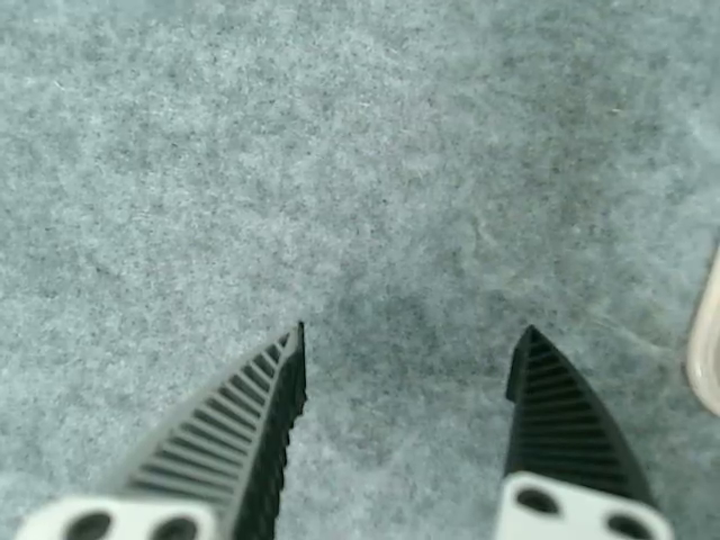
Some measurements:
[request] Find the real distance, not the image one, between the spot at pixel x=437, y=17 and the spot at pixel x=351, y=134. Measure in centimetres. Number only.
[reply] 4.2
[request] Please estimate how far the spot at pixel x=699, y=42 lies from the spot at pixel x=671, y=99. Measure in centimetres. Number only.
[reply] 1.9
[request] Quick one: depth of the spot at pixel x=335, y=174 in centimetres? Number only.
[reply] 14.7
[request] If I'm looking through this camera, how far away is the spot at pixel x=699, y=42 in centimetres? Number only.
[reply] 14.7
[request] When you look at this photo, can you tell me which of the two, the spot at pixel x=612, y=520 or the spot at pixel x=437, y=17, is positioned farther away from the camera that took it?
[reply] spot at pixel x=437, y=17
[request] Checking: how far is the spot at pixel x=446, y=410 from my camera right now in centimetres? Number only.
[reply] 14.7
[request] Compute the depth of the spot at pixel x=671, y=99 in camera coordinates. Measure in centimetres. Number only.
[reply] 14.7
